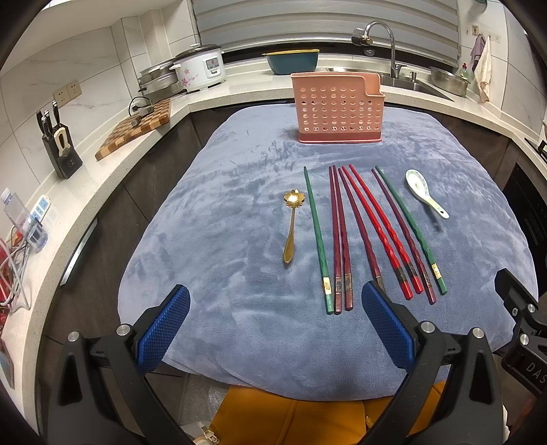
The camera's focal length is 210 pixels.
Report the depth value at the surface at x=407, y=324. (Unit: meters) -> About 0.066m.
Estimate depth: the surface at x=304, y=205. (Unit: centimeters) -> About 29.2cm.
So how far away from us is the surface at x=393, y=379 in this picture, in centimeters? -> About 13.2cm.
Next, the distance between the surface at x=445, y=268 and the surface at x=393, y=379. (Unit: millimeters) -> About 147mm.
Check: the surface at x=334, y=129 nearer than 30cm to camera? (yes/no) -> No.
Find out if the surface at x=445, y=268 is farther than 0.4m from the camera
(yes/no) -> No.
